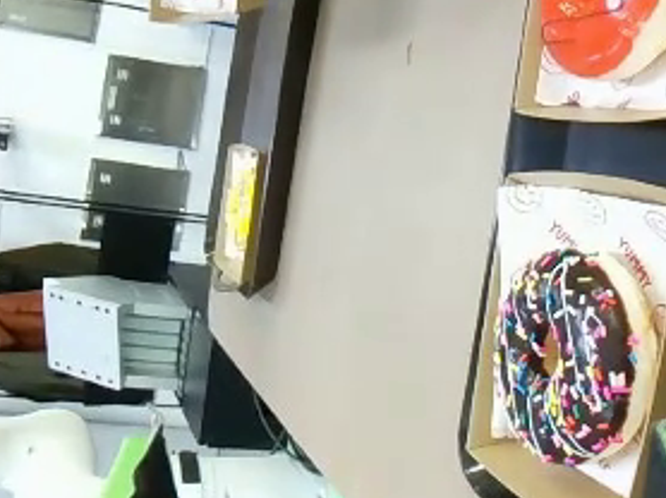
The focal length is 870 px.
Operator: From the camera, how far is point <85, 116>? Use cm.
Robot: 451.2 cm
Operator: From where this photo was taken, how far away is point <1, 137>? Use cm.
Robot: 436.0 cm
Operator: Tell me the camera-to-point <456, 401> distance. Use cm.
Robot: 52.5 cm
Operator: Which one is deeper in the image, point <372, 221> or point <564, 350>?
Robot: point <372, 221>
